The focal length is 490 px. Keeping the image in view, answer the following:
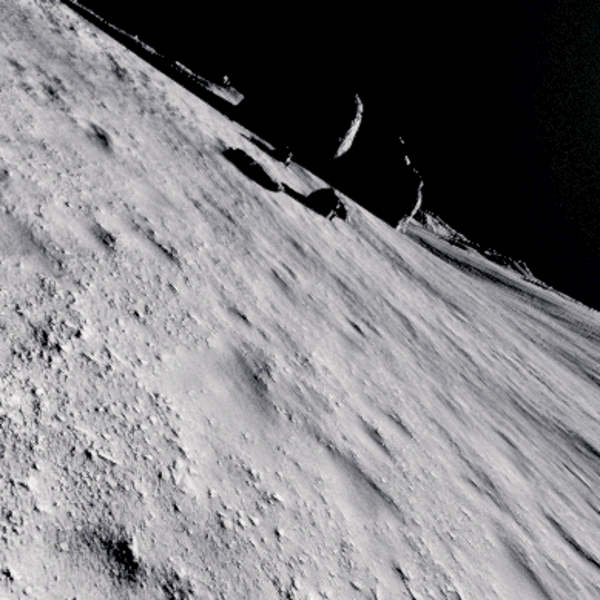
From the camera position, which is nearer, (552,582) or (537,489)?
(552,582)

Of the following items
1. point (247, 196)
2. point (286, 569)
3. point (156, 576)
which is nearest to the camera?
point (156, 576)

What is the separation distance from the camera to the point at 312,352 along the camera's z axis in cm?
755

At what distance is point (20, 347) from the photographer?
370 centimetres

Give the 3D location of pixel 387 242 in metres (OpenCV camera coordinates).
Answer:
(6.14, -4.03, 33.61)

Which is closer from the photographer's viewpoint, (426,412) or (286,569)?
(286,569)

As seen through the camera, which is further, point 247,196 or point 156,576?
point 247,196

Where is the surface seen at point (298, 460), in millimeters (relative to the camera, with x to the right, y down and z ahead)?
(1, 1519, 4906)

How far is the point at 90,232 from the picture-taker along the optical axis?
5.88 m

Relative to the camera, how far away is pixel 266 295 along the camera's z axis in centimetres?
833

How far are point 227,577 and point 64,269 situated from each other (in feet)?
10.4

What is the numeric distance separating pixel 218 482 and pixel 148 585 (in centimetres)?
106

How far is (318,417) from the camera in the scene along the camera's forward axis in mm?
5921

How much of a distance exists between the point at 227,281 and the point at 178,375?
9.97 ft

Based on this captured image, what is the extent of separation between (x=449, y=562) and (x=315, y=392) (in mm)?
2348

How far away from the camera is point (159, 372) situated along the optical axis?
4579 millimetres

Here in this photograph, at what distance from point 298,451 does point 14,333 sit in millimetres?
2726

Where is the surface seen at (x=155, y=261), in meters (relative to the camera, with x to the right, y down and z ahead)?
(-1.84, -0.52, 6.43)

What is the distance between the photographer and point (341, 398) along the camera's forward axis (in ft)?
22.4

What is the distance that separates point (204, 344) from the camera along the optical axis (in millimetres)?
5546

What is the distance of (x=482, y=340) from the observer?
23562 mm

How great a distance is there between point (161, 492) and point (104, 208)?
14.4ft

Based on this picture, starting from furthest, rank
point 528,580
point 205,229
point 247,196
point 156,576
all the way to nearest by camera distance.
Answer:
point 247,196
point 205,229
point 528,580
point 156,576
